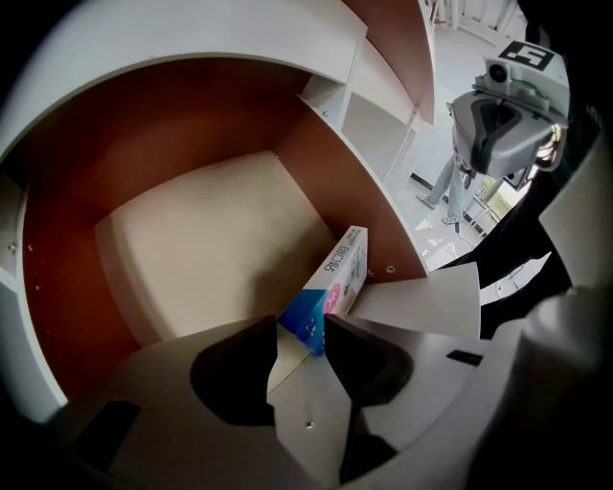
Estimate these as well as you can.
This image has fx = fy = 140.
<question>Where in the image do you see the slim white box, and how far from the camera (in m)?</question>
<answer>(x=342, y=271), 0.124m</answer>
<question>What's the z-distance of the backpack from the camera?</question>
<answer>No backpack in this image.</answer>
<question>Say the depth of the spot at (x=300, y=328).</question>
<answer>0.086m.</answer>
